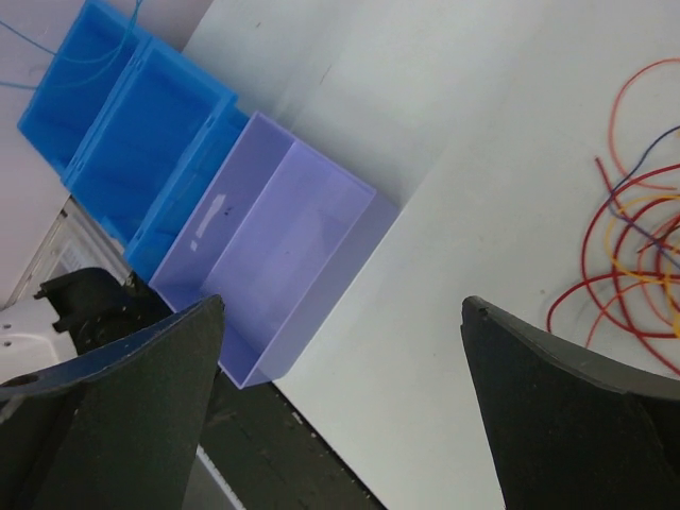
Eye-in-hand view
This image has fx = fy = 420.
which one is more distant pixel x=31, y=189 or pixel x=111, y=138
[A] pixel x=111, y=138
[B] pixel x=31, y=189
-> B
I'd like the distance from the camera to pixel x=180, y=114.
[A] 215 mm
[B] 518 mm
[C] 334 mm
[D] 804 mm
-> B
Which one is more distant from the lens: pixel x=387, y=347 or pixel x=566, y=404?
[A] pixel x=387, y=347
[B] pixel x=566, y=404
-> A
How far from the camera would you say the purple bin near x=276, y=255 is?
[A] 1026 mm
[B] 103 mm
[C] 476 mm
[D] 221 mm
-> C
Say the depth of pixel x=332, y=356.
[A] 729 mm
[B] 434 mm
-> B
